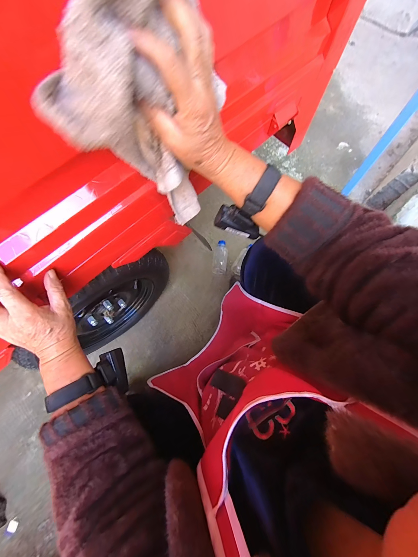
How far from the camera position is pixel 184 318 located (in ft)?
3.071

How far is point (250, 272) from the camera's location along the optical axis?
536 mm

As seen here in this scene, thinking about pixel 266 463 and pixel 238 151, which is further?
pixel 238 151

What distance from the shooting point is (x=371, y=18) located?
149.0 centimetres

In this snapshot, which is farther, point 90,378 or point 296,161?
point 296,161

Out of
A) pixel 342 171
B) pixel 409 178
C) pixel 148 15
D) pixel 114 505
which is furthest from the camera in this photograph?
pixel 342 171

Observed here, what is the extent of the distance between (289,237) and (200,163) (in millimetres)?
143

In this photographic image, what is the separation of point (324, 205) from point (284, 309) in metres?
0.259

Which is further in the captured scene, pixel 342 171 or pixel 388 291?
pixel 342 171

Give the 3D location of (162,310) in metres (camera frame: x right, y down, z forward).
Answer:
(-0.195, 0.135, 0.945)

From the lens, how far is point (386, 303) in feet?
0.656

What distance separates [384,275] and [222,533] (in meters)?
0.259

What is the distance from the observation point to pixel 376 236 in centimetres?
25.4

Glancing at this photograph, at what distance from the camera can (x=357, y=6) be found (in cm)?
38.3

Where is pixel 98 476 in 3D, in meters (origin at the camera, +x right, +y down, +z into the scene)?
(-0.125, 0.224, 0.253)

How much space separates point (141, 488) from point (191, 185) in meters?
0.408

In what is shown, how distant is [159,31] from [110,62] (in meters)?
0.060

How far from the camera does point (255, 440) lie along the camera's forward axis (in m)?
0.220

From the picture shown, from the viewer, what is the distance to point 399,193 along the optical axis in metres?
0.896

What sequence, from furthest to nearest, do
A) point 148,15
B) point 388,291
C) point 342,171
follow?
point 342,171
point 388,291
point 148,15

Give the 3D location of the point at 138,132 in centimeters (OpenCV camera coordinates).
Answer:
(-7.9, -16.3, 25.2)

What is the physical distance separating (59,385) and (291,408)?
296mm

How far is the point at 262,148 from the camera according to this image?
1.153 m
